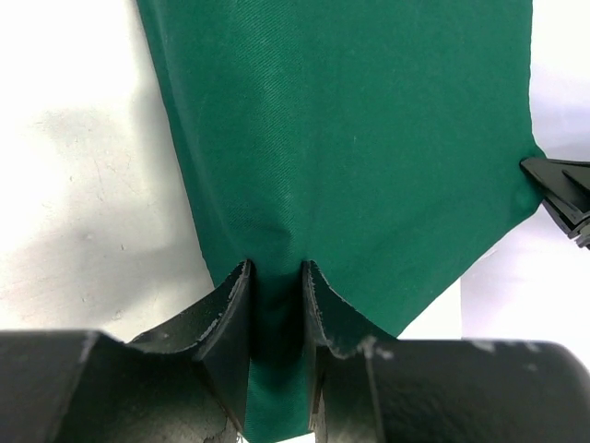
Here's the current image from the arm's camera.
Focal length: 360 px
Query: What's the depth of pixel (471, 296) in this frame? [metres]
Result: Close to 0.555 m.
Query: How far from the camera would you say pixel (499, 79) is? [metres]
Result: Around 0.303 m.
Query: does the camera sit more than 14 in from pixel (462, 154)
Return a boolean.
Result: False
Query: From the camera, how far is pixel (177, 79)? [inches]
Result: The camera is 5.3 in from pixel (177, 79).
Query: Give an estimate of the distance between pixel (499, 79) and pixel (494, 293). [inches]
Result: I'd say 13.7 in.
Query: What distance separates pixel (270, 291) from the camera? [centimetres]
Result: That's 13.3 cm.
